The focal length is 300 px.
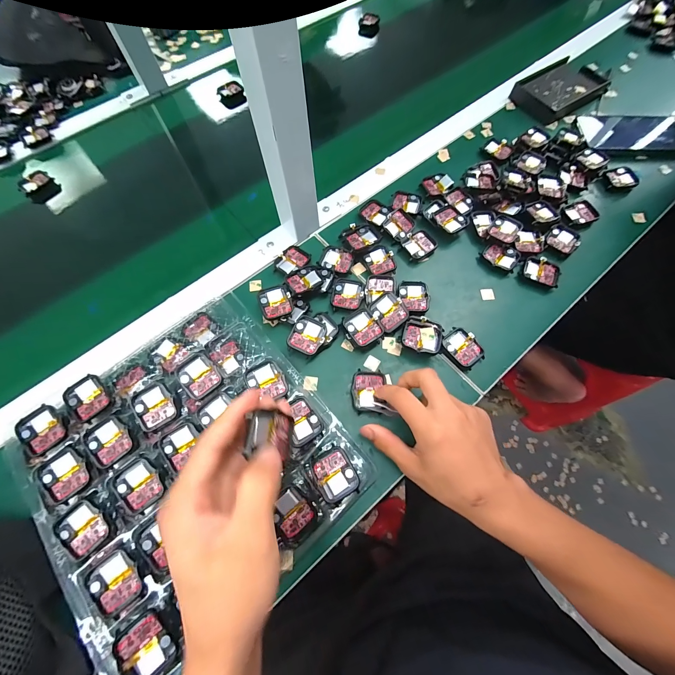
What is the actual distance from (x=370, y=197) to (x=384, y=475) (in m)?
0.373

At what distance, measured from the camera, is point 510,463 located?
0.993m

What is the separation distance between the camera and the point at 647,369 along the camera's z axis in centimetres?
58.0

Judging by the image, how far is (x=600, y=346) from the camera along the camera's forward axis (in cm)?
64.1

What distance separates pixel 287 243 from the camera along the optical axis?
1.343ft

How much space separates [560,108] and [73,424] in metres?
0.801

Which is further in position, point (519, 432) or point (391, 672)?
point (519, 432)

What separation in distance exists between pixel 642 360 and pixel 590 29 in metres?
0.651

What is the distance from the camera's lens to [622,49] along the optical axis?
0.569 metres

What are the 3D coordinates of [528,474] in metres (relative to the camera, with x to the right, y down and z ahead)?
(0.618, 0.445, 0.974)

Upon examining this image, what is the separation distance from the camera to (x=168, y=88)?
557mm

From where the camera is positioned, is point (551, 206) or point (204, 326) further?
point (551, 206)

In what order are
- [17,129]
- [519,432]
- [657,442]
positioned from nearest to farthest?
[17,129], [519,432], [657,442]

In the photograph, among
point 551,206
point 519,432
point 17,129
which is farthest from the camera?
point 519,432

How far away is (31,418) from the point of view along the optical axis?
1.012 ft

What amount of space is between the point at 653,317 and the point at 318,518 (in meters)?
0.639

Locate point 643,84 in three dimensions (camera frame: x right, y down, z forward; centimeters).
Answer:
(69.9, -57.7, 68.7)

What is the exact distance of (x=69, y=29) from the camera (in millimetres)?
543

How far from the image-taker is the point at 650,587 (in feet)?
0.855

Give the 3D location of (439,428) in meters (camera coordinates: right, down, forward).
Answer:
(0.088, 0.079, 0.262)

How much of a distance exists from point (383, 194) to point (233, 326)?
287 mm

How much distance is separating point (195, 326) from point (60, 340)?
7.54 inches
